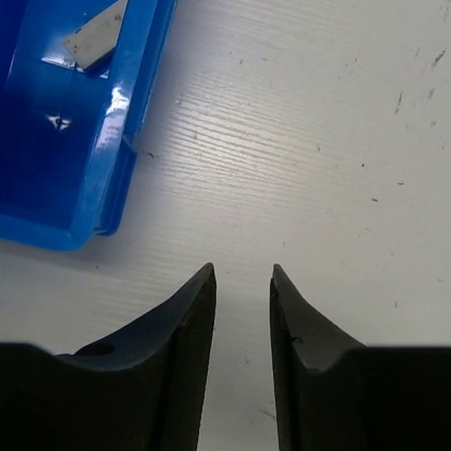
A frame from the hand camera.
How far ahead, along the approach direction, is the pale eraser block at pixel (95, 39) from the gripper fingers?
16.1 centimetres or so.
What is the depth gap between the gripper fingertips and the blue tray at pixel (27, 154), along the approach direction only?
11.2 centimetres.
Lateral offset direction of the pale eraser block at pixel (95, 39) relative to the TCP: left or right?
Left, that's it.
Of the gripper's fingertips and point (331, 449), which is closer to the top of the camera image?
The gripper's fingertips are closer to the top edge than point (331, 449).
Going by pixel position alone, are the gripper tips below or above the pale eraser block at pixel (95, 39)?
In the photo, the gripper tips are below the pale eraser block at pixel (95, 39).
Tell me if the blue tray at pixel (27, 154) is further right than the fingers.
Nope.
